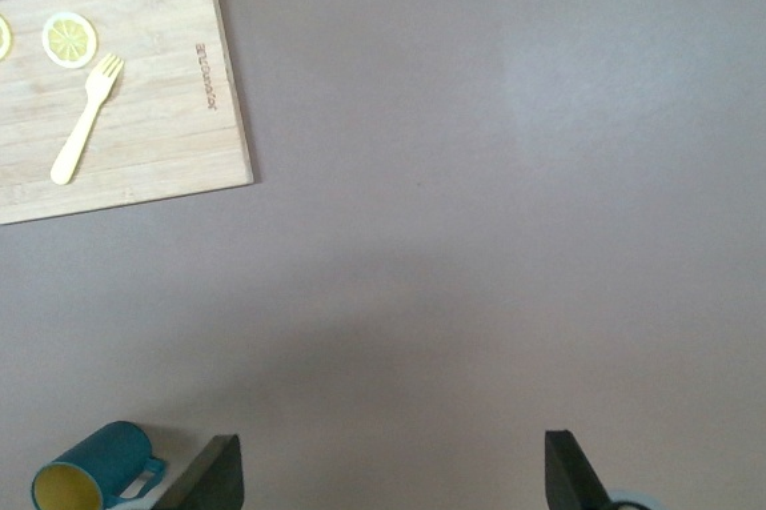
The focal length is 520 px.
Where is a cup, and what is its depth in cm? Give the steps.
Location: (77, 486)
Opposite edges: (74, 446), (114, 505)
Apparent size = sqrt((114 - 74)^2 + (505 - 446)^2) = 71 px
Actual size: about 7.9 cm
Depth = focal length * actual size / apparent size = 520 * 7.9 / 71 = 57.9 cm
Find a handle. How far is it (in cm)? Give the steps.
Location: (63, 168)
Opposite edges: (57, 182), (91, 103)
Apparent size = sqrt((91 - 57)^2 + (182 - 103)^2) = 86 px
Actual size: about 9.8 cm
Depth = focal length * actual size / apparent size = 520 * 9.8 / 86 = 59.3 cm
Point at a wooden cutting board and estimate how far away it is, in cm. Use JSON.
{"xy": [167, 137], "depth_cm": 56.5}
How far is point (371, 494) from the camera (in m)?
0.640
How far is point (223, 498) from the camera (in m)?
0.137
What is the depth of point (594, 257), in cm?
56.9
